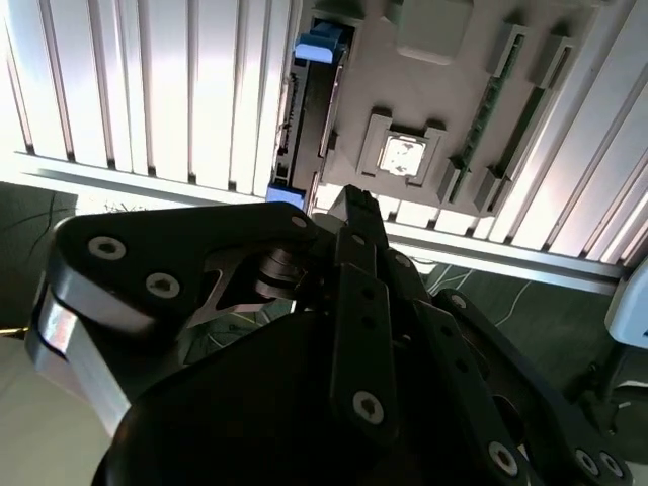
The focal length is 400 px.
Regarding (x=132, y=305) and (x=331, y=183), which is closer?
(x=132, y=305)

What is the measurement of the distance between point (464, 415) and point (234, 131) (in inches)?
13.30

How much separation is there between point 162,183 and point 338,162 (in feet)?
0.576

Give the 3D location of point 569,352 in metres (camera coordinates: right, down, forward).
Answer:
(1.001, 0.454, 1.609)

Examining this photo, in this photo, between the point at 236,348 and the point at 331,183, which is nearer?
the point at 236,348

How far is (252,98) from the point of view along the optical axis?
0.346 metres

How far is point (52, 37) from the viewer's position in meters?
0.329

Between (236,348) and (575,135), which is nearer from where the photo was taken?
(236,348)

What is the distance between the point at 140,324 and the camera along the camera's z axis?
0.071 metres

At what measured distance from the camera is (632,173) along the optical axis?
1.166 feet

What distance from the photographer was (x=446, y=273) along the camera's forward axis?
145.8cm

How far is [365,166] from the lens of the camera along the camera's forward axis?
35.3 centimetres

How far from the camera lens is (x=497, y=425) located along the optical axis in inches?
2.81

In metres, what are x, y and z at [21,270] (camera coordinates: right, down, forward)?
(-1.161, 0.115, 1.528)

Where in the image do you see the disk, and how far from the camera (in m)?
(309,106), 0.192 m

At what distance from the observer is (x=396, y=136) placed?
335mm

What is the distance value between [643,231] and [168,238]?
1.498 ft

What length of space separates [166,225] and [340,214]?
0.070 metres
